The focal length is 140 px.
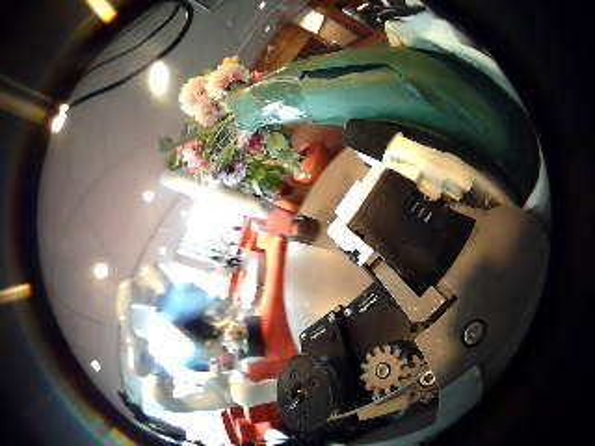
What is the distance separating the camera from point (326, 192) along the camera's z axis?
24.68 inches

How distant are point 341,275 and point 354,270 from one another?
5.1 cm

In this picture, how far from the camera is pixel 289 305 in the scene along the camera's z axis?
1.915 feet

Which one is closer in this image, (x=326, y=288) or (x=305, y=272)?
(x=326, y=288)

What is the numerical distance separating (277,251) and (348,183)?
3.022 feet

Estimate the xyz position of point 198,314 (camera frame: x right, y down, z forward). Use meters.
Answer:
(-0.184, 0.186, 0.206)

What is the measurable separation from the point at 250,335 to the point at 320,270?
963mm

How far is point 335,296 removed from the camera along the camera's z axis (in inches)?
15.33

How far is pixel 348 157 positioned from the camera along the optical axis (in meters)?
0.549

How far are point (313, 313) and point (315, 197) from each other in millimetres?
516

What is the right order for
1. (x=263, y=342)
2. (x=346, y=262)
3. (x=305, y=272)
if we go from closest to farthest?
(x=346, y=262) → (x=305, y=272) → (x=263, y=342)

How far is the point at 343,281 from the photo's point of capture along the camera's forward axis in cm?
38.7

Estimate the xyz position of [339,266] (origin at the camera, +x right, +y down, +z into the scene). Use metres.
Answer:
(0.149, 0.150, 0.423)

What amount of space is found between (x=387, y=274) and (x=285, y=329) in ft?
3.549

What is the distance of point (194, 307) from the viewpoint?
21.0 centimetres

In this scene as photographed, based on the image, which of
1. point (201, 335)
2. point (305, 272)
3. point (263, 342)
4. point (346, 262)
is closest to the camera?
point (201, 335)

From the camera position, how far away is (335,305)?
1.235ft

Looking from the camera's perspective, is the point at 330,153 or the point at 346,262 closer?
the point at 346,262

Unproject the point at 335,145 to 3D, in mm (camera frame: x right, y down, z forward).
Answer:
(705, -1207, 2080)

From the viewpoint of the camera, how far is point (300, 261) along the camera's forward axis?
631mm

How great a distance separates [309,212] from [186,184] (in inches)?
122.41

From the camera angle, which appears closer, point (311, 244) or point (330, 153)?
point (311, 244)

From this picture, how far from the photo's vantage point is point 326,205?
1.949 feet
